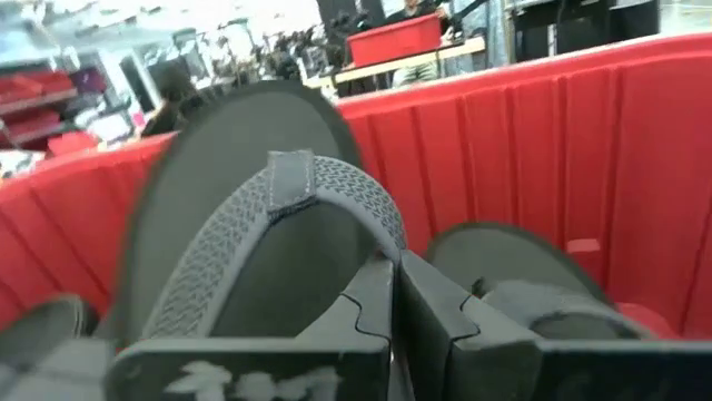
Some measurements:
The segment joining the black thong flip-flop seen at column 240, row 241 and pixel column 251, row 240 has a length of 0.4 cm.
When the black thong flip-flop seen at column 240, row 241 and pixel column 190, row 99 are compared by distance to the camera, the closer is the black thong flip-flop seen at column 240, row 241.
Relative to the camera, pixel column 551, row 145 sits at a depth of 24.7 cm.
Pixel column 694, row 145 sits 20.0 cm from the camera.
The camera depth at pixel column 66, row 146 is 230.6 cm.
Looking at pixel column 471, row 31 and pixel column 144, row 374, the camera sits closer to pixel column 144, row 374.
distance from pixel column 694, row 145 to pixel column 471, row 31 is roughly 287.5 cm
